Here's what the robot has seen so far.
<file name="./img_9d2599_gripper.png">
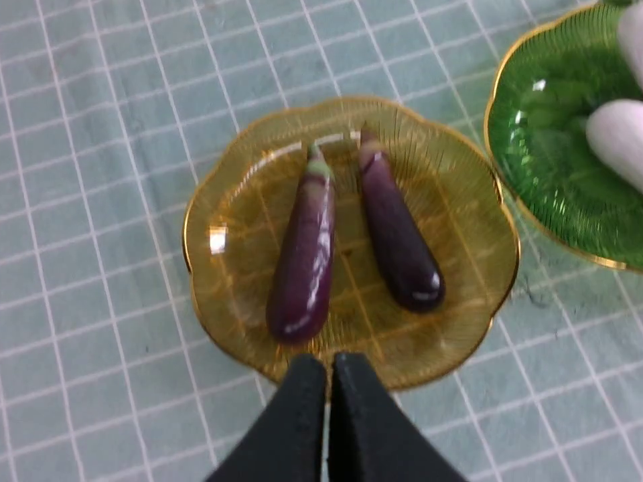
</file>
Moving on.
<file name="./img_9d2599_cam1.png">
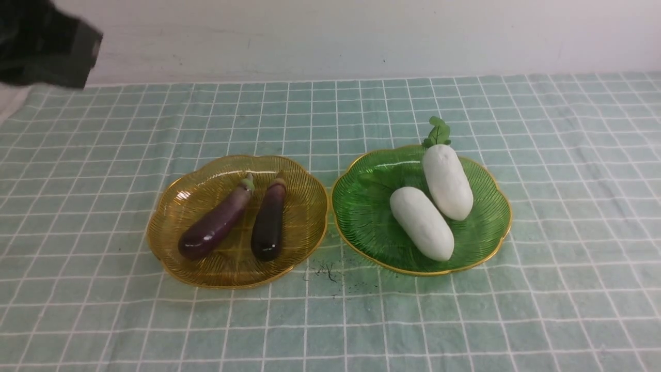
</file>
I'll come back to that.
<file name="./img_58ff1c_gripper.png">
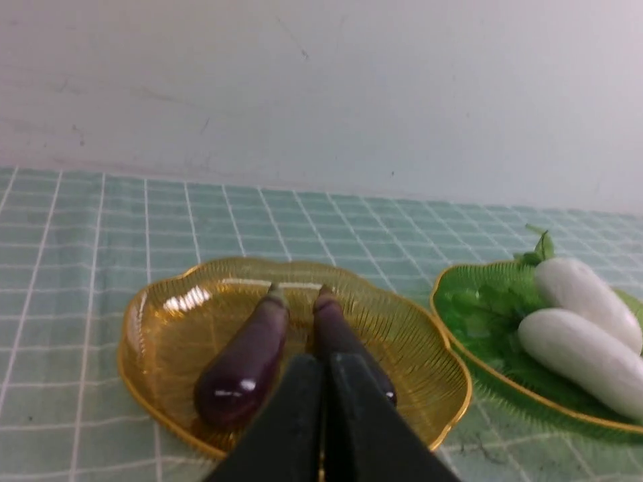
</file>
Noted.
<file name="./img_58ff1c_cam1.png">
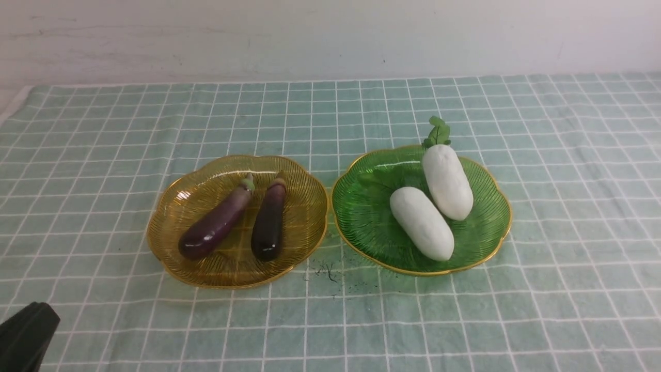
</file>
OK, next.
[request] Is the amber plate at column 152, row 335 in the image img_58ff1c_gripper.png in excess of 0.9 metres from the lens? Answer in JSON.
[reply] {"value": false}
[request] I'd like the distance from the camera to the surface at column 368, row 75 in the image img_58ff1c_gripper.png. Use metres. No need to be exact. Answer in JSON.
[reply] {"value_m": 0.77}
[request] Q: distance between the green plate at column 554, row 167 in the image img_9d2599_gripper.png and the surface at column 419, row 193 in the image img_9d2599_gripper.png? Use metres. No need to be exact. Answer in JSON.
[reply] {"value_m": 0.11}
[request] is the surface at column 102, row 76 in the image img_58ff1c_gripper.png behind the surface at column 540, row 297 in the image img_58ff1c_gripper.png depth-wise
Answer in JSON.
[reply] {"value": true}
